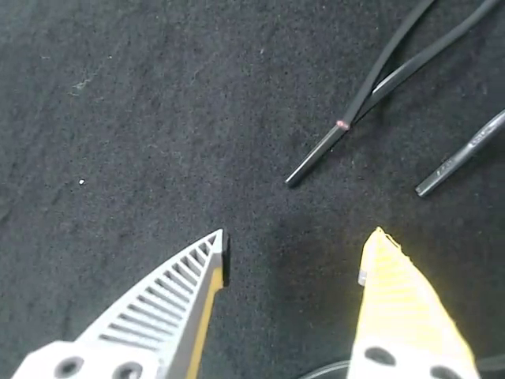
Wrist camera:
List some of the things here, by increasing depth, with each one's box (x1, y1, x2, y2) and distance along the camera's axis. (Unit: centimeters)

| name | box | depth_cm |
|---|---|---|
| black cable | [416, 110, 505, 197] | 13.2 |
| black cable | [354, 0, 501, 122] | 14.4 |
| black cable | [286, 0, 436, 186] | 14.7 |

